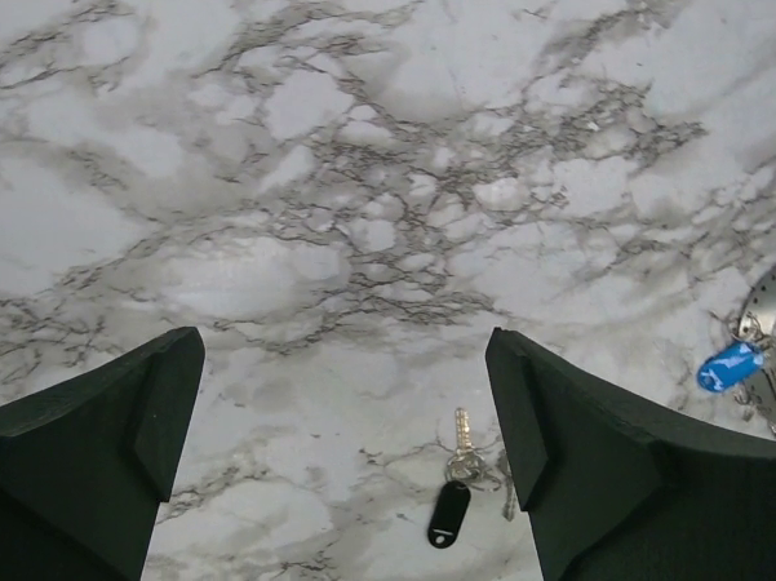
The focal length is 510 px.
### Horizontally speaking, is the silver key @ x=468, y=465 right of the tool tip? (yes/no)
yes

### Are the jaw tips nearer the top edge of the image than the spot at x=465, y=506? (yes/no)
yes

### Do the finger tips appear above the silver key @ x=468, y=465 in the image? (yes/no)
yes

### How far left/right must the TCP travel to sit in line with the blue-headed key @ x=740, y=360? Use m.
0.283 right

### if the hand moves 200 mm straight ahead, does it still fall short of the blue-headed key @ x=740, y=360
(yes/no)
no

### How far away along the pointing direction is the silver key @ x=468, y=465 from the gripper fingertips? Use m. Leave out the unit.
0.044

